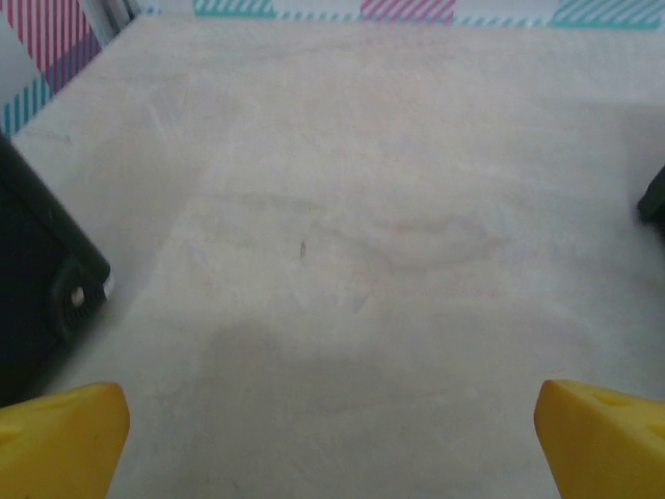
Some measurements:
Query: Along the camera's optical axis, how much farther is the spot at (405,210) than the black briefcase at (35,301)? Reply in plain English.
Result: The spot at (405,210) sits 6.7 cm further back.
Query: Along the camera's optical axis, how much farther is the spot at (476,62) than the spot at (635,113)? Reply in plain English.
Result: The spot at (476,62) sits 4.8 cm further back.
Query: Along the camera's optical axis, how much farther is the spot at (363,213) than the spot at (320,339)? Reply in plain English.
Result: The spot at (363,213) sits 4.3 cm further back.
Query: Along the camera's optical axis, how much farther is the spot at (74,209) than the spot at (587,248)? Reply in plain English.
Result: The spot at (74,209) sits 3.6 cm further back.
